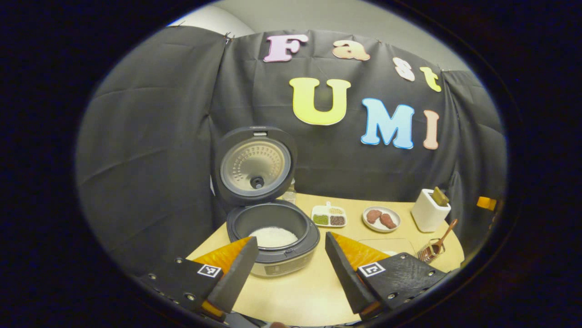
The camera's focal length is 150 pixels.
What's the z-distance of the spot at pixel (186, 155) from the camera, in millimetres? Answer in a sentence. Measured from the camera, the spot at pixel (186, 155) is 704 millimetres away.
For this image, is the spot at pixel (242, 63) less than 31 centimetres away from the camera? Nope.
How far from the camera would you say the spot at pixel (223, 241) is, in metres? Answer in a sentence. In camera coordinates, the spot at pixel (223, 241) has a depth of 0.447 metres.
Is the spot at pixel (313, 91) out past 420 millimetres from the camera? Yep.
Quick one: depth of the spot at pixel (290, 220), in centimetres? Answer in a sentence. The spot at pixel (290, 220) has a depth from the camera of 47.0 centimetres.
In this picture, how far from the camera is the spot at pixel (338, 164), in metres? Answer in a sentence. The camera sees the spot at pixel (338, 164) at a depth of 0.841 metres.
